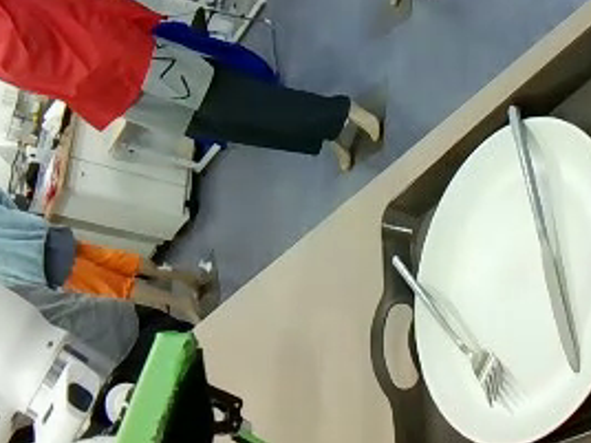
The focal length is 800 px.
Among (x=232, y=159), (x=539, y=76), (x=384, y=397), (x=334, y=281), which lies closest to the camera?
(x=539, y=76)

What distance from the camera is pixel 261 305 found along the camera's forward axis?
1.13 m

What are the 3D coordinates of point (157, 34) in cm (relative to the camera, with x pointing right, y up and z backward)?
(-49.1, 63.7, -272.1)

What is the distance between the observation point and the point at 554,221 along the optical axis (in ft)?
1.89

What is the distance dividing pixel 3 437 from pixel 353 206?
46.4cm

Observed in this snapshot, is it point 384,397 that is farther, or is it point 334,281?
point 334,281

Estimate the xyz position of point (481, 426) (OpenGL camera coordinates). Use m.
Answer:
(0.139, -0.161, -0.598)

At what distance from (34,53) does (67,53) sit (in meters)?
0.11

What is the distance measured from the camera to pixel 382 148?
8.756 feet

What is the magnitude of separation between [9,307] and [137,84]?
2.01 m

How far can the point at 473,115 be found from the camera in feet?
2.42

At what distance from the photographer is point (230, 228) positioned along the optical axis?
4059 mm

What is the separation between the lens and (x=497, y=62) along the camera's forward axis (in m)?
2.11

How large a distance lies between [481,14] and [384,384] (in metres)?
1.74

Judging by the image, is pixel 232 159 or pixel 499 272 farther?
pixel 232 159

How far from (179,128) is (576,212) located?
7.692 ft

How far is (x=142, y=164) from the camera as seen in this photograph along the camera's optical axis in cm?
474.4

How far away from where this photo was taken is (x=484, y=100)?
0.73 meters

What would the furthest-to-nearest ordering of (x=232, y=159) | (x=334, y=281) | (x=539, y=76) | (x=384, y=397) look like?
(x=232, y=159) → (x=334, y=281) → (x=384, y=397) → (x=539, y=76)

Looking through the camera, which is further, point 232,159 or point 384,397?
point 232,159

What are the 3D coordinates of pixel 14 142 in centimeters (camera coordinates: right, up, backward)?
(-190.1, 49.0, -517.1)

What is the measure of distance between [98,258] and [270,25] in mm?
1508

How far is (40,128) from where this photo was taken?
16.370 ft
